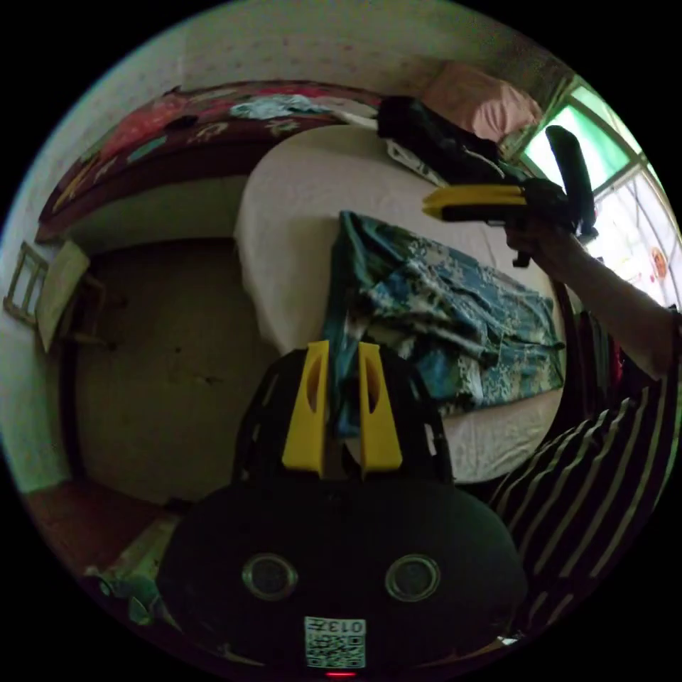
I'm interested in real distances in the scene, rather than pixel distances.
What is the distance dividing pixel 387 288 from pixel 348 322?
0.053 m

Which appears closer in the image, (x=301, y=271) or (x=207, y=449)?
(x=301, y=271)

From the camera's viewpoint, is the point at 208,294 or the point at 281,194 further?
the point at 208,294

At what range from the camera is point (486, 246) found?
29.2cm

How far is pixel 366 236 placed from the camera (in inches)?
7.73

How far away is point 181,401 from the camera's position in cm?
62.0

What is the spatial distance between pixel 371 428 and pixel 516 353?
0.314 meters

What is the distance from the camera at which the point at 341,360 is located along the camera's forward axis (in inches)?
6.45

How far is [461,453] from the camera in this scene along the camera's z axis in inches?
7.45

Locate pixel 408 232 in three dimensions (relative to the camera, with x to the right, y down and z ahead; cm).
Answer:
(8.2, -14.2, 22.1)

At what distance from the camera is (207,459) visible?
1.990ft

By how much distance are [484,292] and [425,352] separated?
0.553ft

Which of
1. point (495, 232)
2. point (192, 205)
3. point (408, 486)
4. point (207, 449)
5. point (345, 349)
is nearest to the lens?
point (408, 486)

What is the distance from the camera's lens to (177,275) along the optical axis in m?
0.688

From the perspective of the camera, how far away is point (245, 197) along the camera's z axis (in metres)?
0.186

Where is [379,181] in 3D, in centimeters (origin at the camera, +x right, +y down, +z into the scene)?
(5.6, -25.9, 25.0)

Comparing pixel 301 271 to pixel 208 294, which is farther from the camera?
pixel 208 294

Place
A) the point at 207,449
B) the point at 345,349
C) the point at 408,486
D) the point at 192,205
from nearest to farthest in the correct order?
the point at 408,486 → the point at 345,349 → the point at 192,205 → the point at 207,449

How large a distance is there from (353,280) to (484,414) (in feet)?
0.751

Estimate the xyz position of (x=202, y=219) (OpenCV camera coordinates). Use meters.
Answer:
(-0.508, -0.453, 0.522)

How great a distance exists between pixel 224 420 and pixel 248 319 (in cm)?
41.5

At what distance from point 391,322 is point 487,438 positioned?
20.5cm

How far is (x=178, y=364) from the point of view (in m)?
0.642
